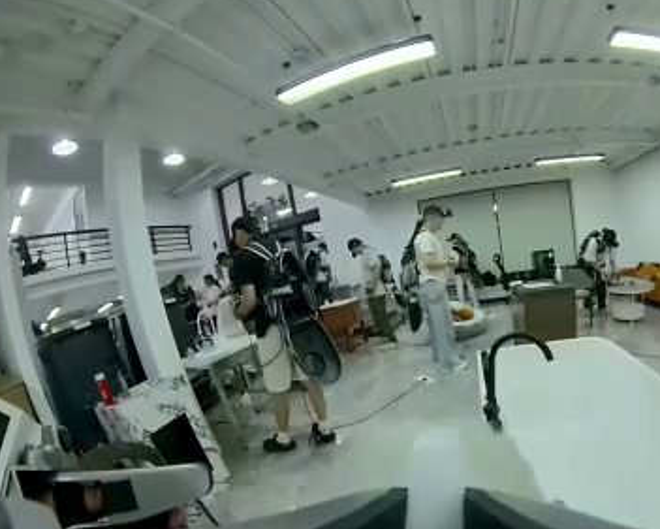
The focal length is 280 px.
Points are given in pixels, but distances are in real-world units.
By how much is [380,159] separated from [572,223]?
11.989 feet

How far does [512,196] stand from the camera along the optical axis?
15.477 ft

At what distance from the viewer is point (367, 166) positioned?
16.322 feet

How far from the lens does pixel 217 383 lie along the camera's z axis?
2110 mm

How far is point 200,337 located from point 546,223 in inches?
220.02

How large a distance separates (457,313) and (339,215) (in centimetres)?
345.3

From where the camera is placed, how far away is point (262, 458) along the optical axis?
1.830 metres

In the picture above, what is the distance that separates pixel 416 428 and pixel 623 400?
4.326 feet

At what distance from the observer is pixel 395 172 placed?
5.059 m

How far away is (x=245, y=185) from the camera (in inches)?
309.41

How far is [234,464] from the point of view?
1.851 m

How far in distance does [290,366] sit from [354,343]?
103.23 inches

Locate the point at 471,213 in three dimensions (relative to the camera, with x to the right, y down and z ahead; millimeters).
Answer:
(2583, -1093, 5111)

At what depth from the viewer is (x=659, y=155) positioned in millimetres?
2529

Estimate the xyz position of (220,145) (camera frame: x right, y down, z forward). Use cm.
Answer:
(-120.8, -129.4, 327.7)

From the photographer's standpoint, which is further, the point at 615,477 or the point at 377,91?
the point at 377,91

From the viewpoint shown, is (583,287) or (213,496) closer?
(213,496)

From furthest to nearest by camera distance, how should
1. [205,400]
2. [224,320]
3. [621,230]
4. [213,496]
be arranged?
[621,230] → [224,320] → [205,400] → [213,496]

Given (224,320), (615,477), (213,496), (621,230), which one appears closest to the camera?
(615,477)

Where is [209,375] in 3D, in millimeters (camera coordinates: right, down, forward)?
(-1190, 967, 2643)

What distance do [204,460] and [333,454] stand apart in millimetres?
845

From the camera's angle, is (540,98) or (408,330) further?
(408,330)

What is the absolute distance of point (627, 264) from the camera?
355.5cm
